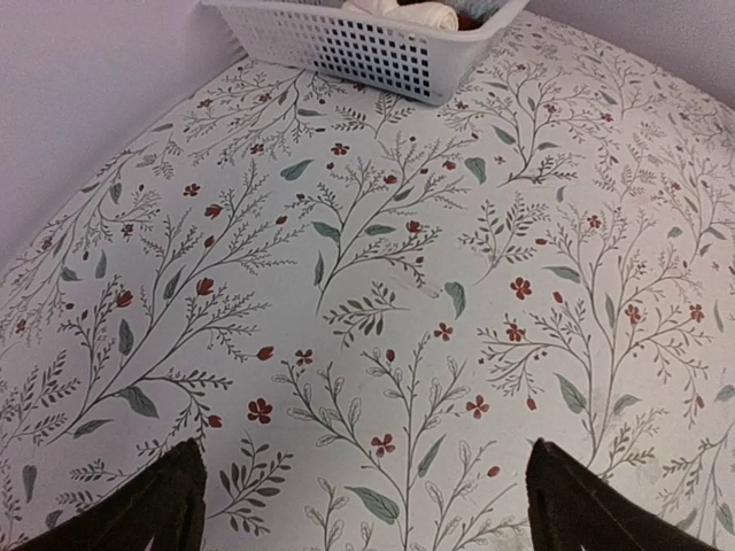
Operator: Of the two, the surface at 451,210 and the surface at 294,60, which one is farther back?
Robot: the surface at 294,60
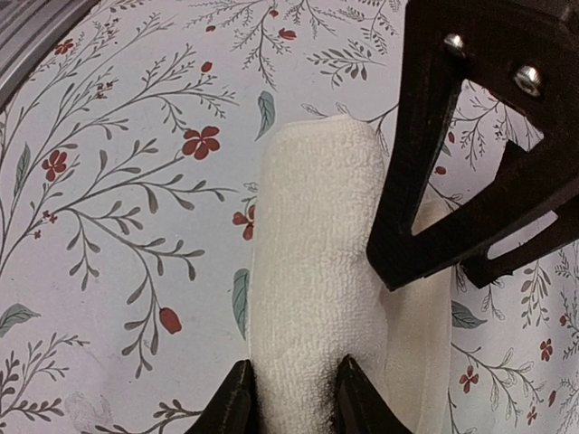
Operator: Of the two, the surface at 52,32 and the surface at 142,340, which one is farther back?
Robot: the surface at 52,32
